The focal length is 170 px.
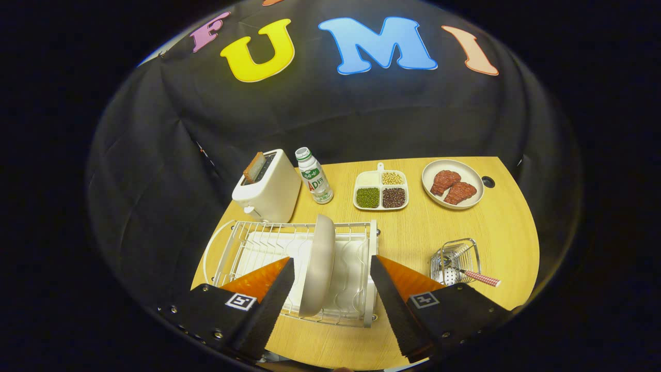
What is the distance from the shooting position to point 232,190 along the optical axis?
0.979 meters

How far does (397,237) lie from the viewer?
0.380m

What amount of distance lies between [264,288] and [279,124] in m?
0.659

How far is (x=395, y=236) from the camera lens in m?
0.385

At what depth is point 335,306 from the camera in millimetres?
277

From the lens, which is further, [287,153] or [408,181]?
[287,153]

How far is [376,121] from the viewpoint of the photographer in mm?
544

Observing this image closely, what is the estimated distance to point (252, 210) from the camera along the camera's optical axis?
394 mm

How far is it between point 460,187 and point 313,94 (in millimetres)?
589

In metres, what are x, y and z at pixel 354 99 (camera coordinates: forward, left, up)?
(0.492, -0.066, 0.362)

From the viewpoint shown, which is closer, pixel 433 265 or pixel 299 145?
pixel 433 265

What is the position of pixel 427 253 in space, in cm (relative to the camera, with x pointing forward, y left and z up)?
(32.3, -21.3, -16.1)

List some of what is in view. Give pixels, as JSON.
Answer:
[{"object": "wire basket", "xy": [457, 253]}, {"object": "upright plate", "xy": [316, 266]}, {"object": "dish rack", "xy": [356, 228]}]

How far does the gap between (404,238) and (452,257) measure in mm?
133

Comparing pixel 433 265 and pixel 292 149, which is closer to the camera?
pixel 433 265

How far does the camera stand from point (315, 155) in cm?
70.1

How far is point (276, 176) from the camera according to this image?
0.441 m

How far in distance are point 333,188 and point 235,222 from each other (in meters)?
0.402
